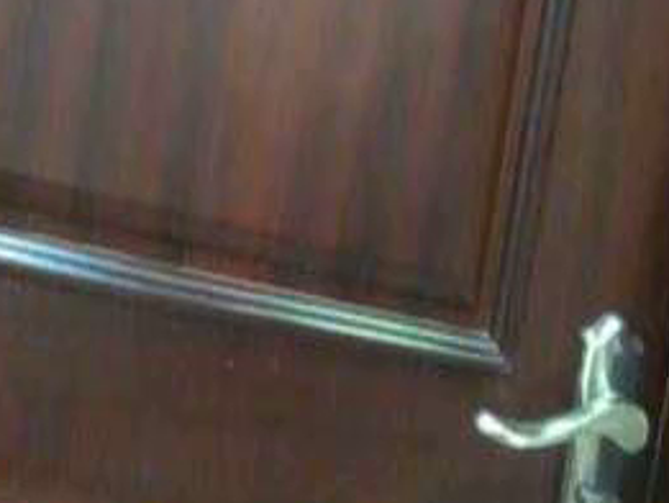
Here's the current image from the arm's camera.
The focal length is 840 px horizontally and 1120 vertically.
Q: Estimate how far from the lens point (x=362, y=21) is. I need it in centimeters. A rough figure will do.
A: ~53 centimeters
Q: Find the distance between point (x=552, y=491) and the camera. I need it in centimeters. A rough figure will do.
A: ~58 centimeters
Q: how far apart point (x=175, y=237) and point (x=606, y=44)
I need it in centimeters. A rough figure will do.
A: ~29 centimeters
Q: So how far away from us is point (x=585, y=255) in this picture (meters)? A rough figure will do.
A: ~0.56 meters
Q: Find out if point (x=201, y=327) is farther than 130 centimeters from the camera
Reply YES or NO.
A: NO
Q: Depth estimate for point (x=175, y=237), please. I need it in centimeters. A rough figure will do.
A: ~54 centimeters
